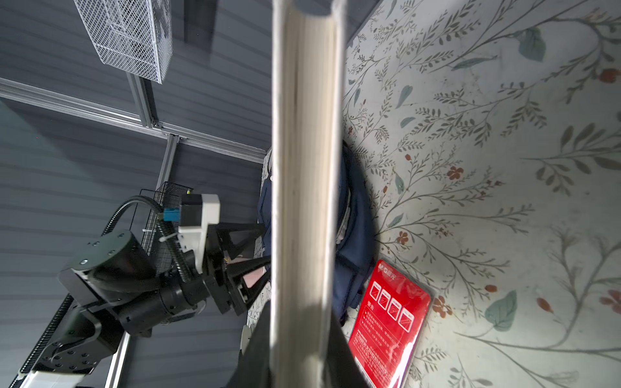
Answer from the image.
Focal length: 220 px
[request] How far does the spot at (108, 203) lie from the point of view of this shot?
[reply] 74.2 centimeters
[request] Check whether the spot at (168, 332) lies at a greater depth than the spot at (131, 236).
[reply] yes
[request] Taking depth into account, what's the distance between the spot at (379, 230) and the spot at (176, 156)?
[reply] 85.3 centimeters
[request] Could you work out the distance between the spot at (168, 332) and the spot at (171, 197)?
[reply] 43.5 centimeters
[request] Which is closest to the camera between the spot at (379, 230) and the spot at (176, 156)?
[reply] the spot at (379, 230)
